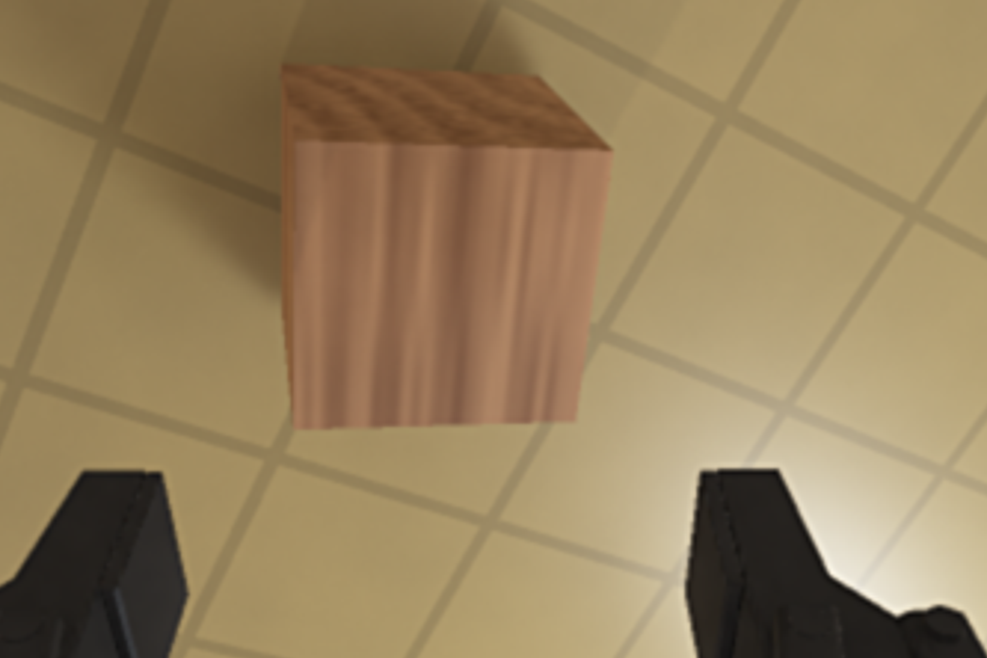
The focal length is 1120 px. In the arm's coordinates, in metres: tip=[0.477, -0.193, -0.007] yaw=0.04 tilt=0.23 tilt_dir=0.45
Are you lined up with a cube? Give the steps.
Cube: at (437, 247)
Spot straight below the gripper: (377, 317)
Gap right in the image ~ 0.005 m
Gap up in the image ~ 0.032 m
Image right, in the arm's axes = (cos(yaw), sin(yaw)) = (cos(0.04), sin(0.04)) = (0.999, 0.040)
Image up, in the arm's axes = (-sin(yaw), cos(yaw)) = (-0.040, 0.999)
Move = gap right * image right + gap up * image up = 0.005 * (0.999, 0.040) + 0.032 * (-0.040, 0.999) = (0.004, 0.032) m
Target = tip + move = (0.477, -0.193) + (0.004, 0.032) = (0.481, -0.161) m
Distance to move = sqrt(0.004**2 + 0.032**2) = 0.032 m
Lined up (within 0.02 m)? 0.032 >= 0.02, so no
